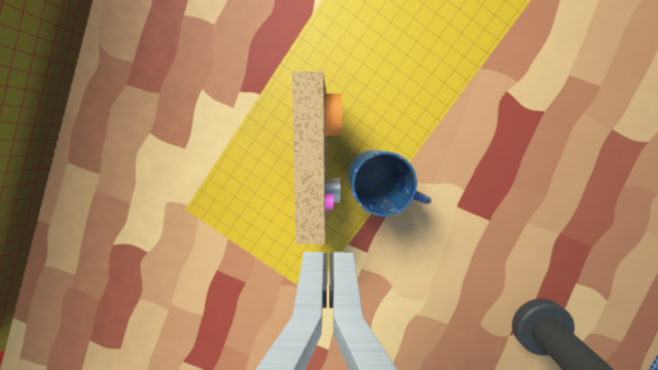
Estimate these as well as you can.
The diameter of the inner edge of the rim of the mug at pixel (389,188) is 7.4 cm.
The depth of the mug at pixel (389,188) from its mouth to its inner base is 10.2 cm.
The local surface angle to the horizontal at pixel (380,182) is 0 degrees.
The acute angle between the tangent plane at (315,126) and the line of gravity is 90 degrees.
